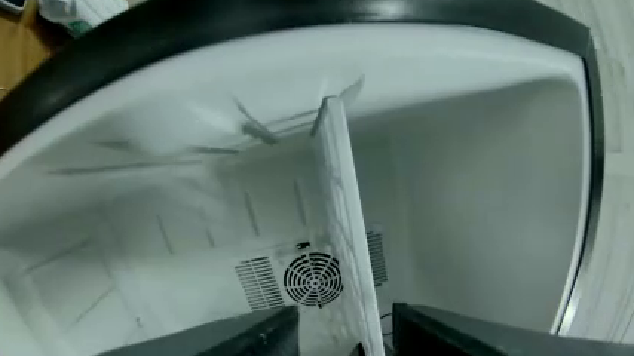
### Wider than 1.5 inches? I mean the fan vent at x=314, y=276.
Yes

